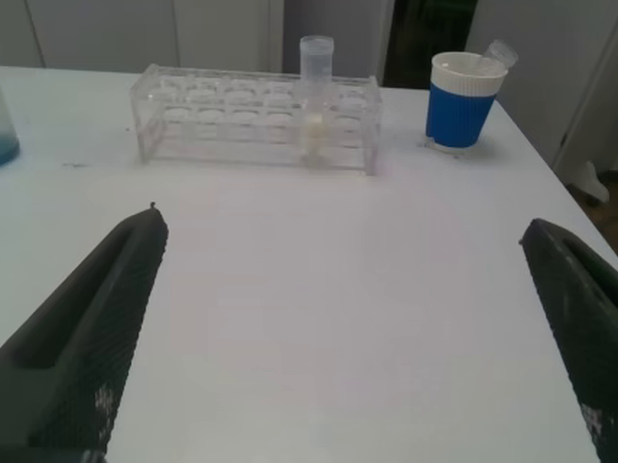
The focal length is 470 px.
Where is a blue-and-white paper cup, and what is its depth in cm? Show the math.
Location: (464, 91)
Opposite edges: (462, 147), (471, 54)
Apparent size = √((471 - 462)² + (147 - 54)²) = 93 px
Actual size ≈ 10.1 cm
Distance = focal length · actual size / apparent size = 470 · 10.1 / 93 = 51.0 cm
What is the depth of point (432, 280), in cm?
36.3
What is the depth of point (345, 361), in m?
0.303
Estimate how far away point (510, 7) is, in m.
1.354
